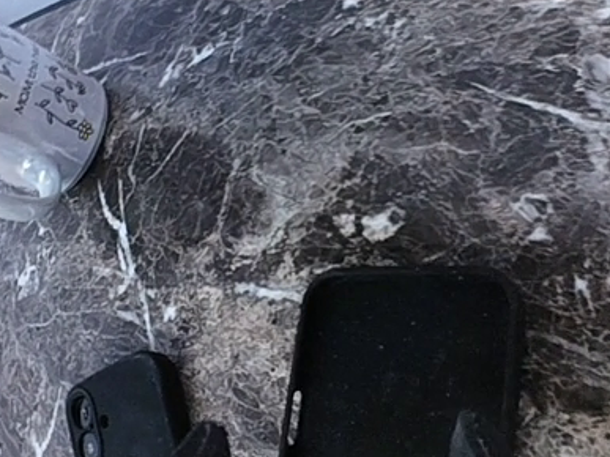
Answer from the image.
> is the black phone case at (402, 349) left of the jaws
no
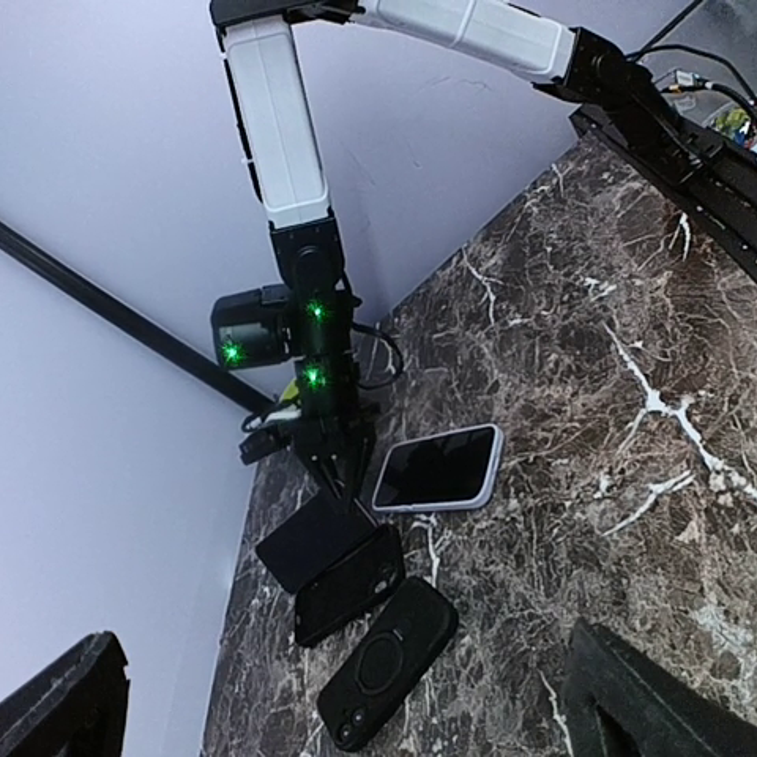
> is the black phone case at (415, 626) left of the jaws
no
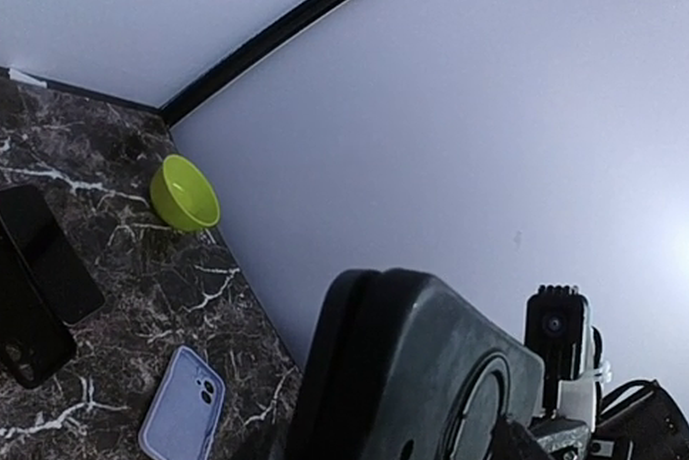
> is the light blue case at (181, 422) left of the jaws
yes
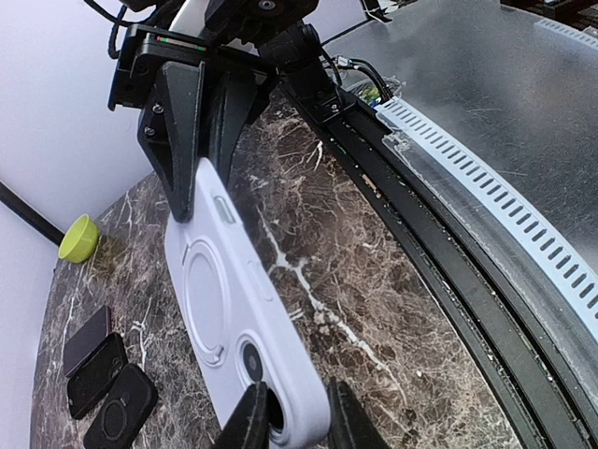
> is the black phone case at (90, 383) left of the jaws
yes
